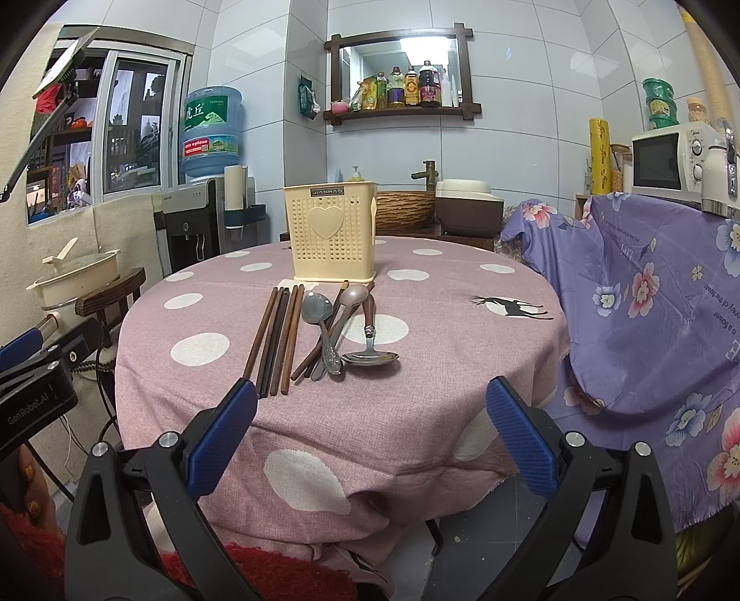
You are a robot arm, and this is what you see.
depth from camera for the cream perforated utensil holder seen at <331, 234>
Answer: Looks like 42.6 cm.
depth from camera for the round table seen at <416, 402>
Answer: Looks like 18.9 cm.
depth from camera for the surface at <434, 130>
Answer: Looks like 117.1 cm.
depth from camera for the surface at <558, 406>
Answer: Looks like 68.9 cm.
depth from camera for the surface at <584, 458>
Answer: Looks like 5.1 cm.
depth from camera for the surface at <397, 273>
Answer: Looks like 49.1 cm.
